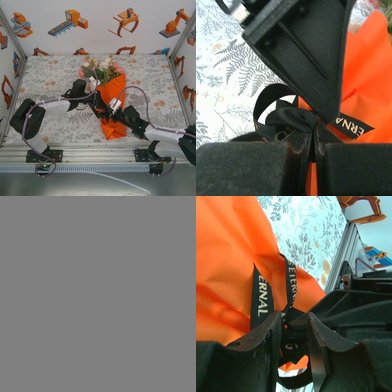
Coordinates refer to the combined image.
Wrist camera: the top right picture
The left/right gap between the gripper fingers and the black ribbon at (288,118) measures 0.019 m left.
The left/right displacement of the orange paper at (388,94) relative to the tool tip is 0.097 m right.
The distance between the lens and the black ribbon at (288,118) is 0.123 m.
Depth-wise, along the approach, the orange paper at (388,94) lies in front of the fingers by 0.058 m.
